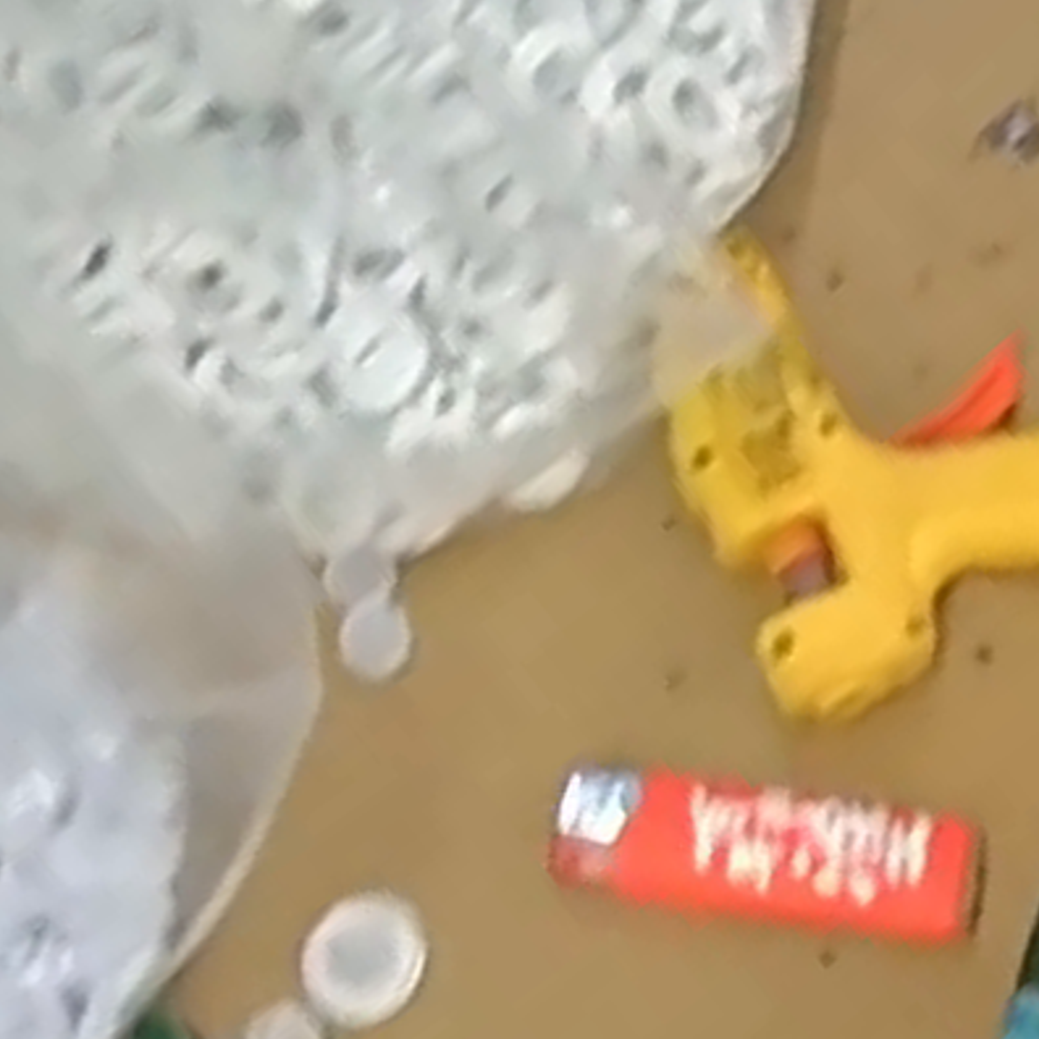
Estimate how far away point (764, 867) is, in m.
0.396
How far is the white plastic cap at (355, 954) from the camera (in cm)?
39.8
